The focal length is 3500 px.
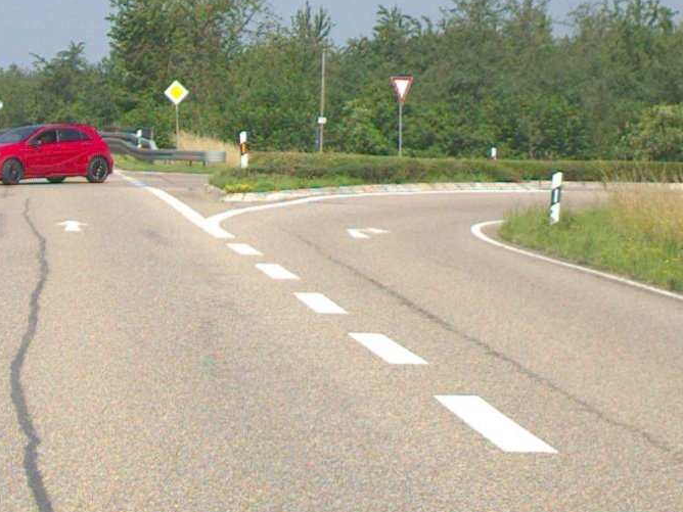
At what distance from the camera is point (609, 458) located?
57.5ft

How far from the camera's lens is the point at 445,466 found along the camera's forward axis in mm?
16824

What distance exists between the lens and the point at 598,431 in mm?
19019

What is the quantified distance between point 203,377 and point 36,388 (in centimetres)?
153

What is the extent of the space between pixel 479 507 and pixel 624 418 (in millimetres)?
5144

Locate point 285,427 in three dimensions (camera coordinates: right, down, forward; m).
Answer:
(-0.30, 0.92, 18.96)

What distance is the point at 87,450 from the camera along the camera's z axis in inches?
672

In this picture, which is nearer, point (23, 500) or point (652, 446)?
point (23, 500)

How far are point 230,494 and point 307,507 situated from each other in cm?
56

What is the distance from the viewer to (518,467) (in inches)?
664

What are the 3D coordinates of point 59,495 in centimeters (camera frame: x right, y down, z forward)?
(-121, 103, 1510)

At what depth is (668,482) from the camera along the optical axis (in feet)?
53.5

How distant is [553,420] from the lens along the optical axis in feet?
64.6

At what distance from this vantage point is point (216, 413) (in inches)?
775

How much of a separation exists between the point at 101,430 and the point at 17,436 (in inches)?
20.4

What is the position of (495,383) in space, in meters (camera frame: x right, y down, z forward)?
(0.98, 0.80, 22.41)

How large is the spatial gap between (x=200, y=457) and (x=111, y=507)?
2433mm

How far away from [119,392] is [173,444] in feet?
10.4

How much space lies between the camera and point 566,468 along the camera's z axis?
1670 centimetres
